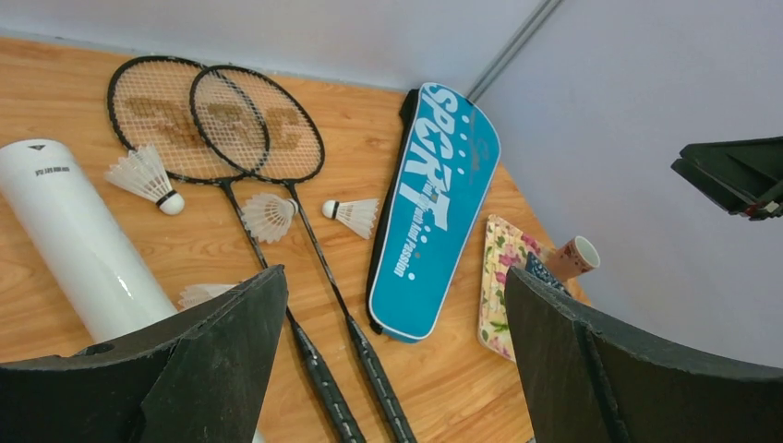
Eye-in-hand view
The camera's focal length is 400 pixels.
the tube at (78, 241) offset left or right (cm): left 28.9
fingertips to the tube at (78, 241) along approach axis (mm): 132
